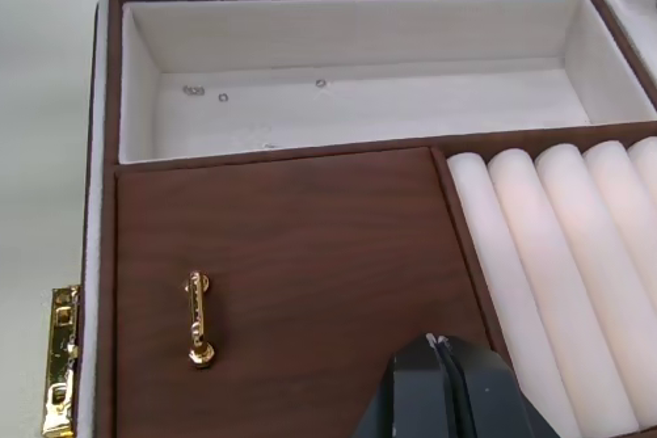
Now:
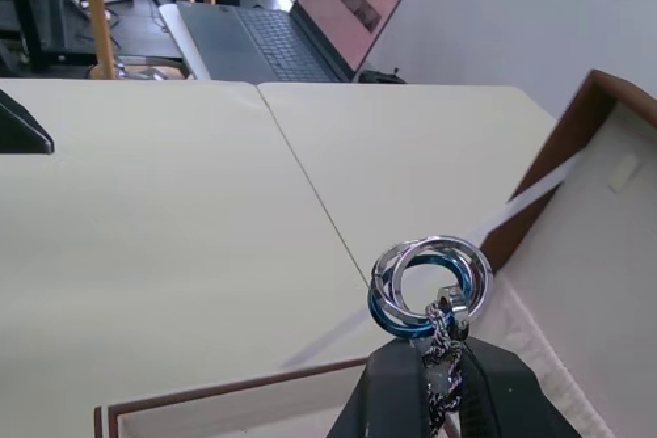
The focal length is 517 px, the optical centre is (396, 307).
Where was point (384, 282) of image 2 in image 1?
moved
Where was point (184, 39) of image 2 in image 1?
out of view
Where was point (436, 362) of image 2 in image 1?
moved
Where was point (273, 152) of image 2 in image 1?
out of view
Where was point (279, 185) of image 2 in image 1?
out of view
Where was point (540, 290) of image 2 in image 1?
out of view
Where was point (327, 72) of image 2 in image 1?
out of view
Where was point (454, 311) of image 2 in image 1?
moved
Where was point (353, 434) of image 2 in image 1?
on the gripper
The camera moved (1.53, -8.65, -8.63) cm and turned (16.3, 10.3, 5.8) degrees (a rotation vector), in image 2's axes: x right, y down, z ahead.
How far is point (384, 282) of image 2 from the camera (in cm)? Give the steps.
Same point in image 1: it moved, so can't triangulate
Estimated depth ≈ 10.4 cm
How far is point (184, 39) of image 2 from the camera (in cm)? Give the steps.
Same point in image 1: out of view, so can't triangulate
Estimated depth ≈ 102.4 cm
